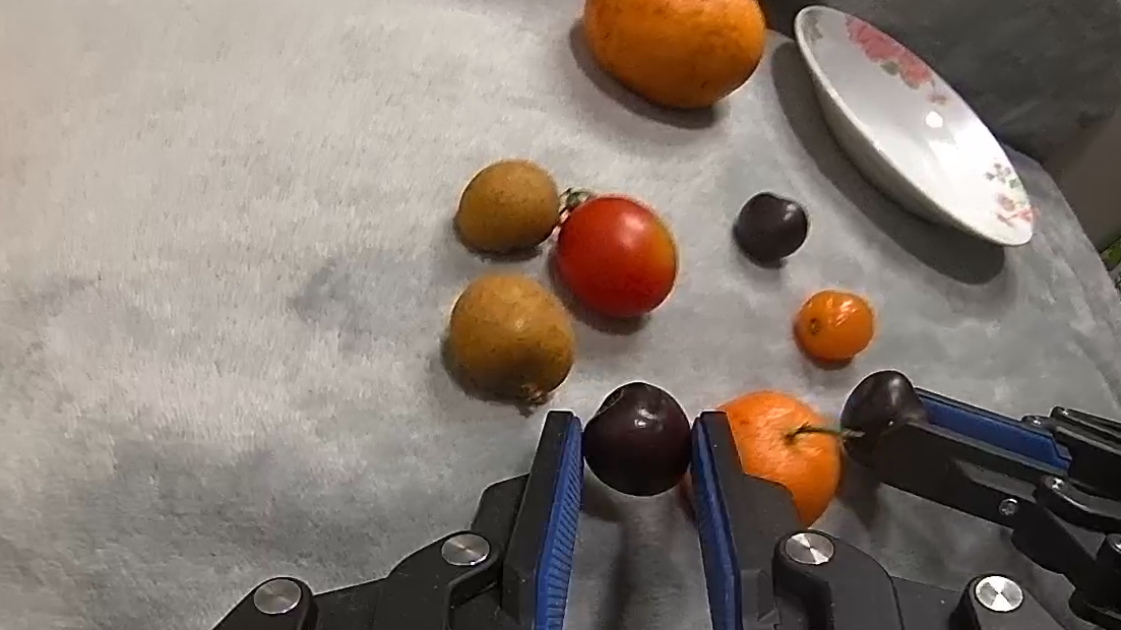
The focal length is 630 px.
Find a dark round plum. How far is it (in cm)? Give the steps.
Pixel: (635, 440)
Edges: (609, 485), (672, 398)
Size in the image = sqrt((672 - 609)**2 + (485 - 398)**2) = 107 px
Real size ~ 2.2 cm
Depth = focal length * real size / size in the image = 630 * 2.2 / 107 = 13.0 cm
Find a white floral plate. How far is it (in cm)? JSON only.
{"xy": [906, 128], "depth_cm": 35.7}
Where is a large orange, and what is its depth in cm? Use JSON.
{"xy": [669, 18], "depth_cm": 20.9}
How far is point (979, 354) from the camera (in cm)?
25.3
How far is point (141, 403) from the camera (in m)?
0.096
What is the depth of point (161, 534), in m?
0.084
